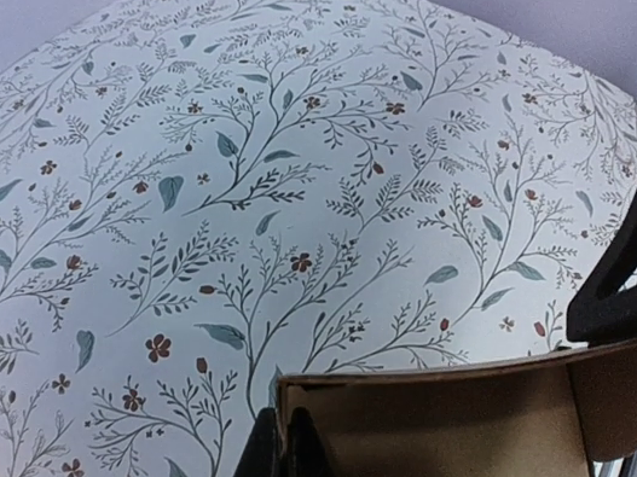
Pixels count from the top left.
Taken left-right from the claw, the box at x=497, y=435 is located 6.9 cm right.
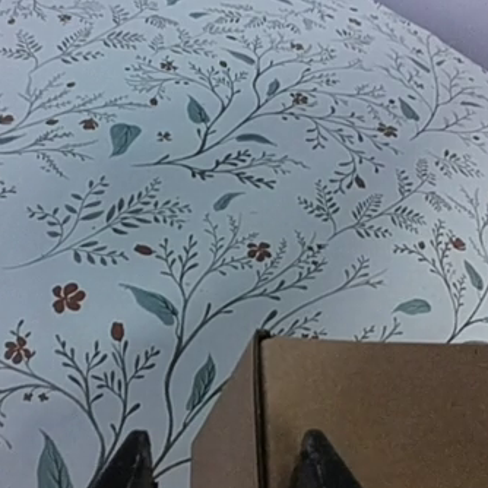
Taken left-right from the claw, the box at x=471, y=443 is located 6.2 cm right.
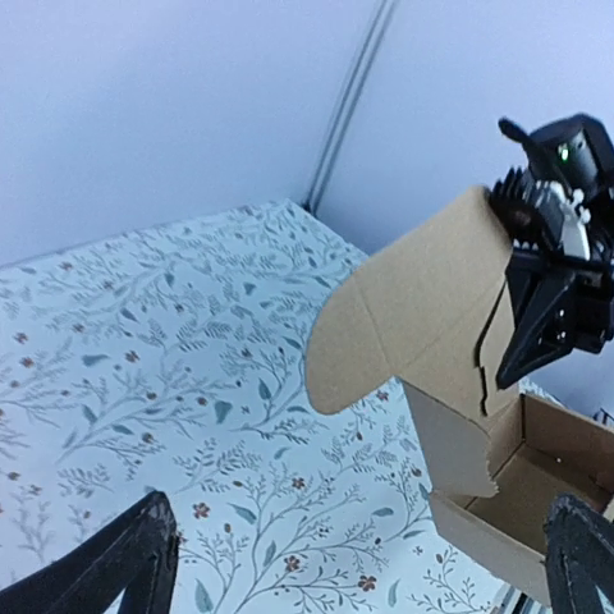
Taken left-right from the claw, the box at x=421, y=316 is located 2.9 cm right.
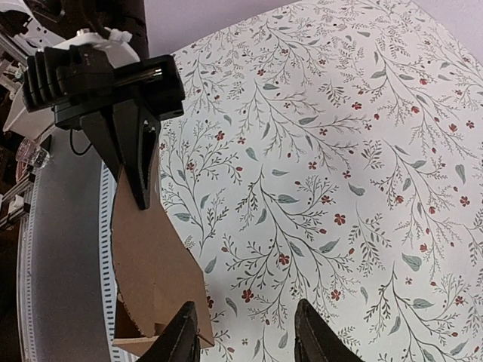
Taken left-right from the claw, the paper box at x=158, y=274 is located 6.6 cm left.
